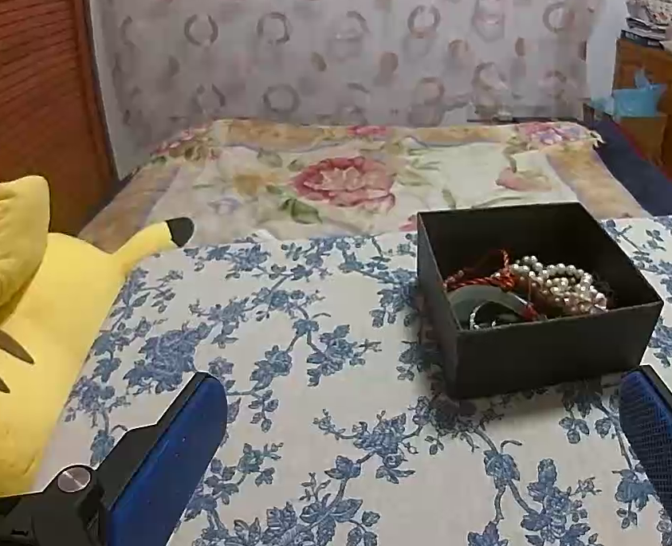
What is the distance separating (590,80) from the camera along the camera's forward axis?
200.5 centimetres

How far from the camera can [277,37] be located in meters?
1.92

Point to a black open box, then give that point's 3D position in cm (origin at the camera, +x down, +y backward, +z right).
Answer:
(537, 348), at (4.3, -24.8, 10.8)

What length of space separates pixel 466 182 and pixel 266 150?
1.875 feet

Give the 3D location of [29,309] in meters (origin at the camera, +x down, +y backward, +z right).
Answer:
(0.050, -0.512, -0.376)

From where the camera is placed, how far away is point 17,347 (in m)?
0.48

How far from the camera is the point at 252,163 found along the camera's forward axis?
128.1 cm

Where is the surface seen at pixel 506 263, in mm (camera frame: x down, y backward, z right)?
(-6, -352, 127)

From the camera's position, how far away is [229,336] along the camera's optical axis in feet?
1.11

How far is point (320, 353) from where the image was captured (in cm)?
31.8

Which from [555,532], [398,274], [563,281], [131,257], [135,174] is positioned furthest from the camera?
[135,174]

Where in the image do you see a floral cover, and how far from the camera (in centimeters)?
[362,173], 121.6 centimeters

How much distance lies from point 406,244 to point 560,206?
0.13m

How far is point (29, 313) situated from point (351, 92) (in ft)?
5.97

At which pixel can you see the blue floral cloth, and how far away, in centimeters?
[362,492], 23.2 centimeters

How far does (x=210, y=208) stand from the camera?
1.06 metres

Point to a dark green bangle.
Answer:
[489, 312]

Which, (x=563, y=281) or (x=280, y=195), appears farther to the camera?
(x=280, y=195)

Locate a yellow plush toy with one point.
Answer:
(3, 332)

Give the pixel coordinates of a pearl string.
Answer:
(557,280)

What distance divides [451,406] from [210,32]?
206.3cm

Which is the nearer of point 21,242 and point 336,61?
point 21,242

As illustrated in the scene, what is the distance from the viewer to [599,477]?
21.4cm
